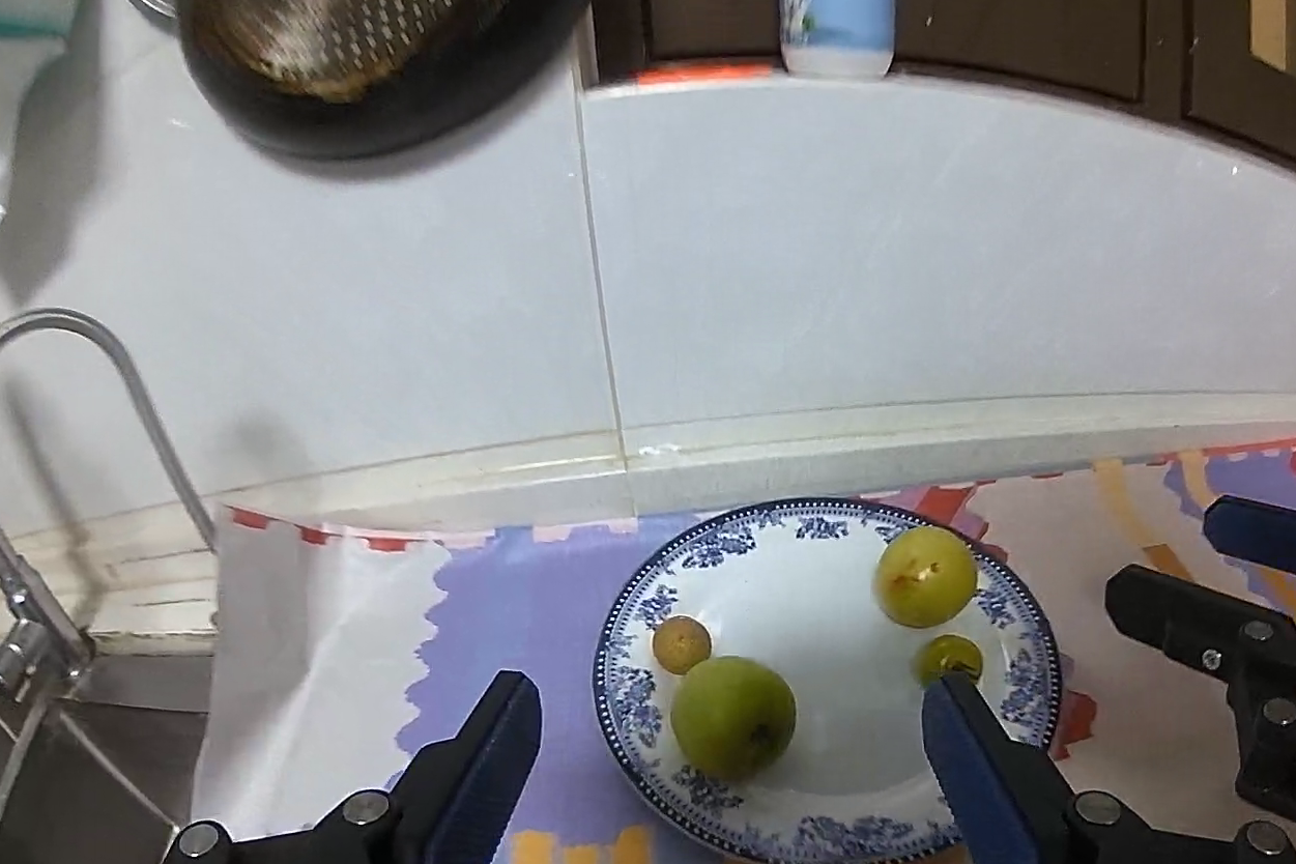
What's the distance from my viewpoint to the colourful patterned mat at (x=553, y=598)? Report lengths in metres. Around 0.332 meters.
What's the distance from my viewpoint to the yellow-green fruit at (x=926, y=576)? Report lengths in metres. Around 0.280 meters.
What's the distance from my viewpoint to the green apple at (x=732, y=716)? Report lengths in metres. Around 0.226 meters.
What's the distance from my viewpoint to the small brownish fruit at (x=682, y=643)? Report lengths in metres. Around 0.281 meters.
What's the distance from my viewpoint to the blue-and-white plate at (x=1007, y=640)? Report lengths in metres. Around 0.285 meters.
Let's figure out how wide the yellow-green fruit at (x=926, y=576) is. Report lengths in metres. Around 0.050 meters.
